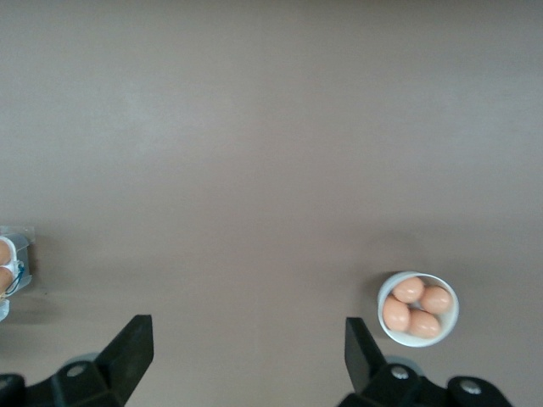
Find: distance between gripper tips and the brown egg @ <436, 300>.
1) 431 mm
2) 895 mm
1)
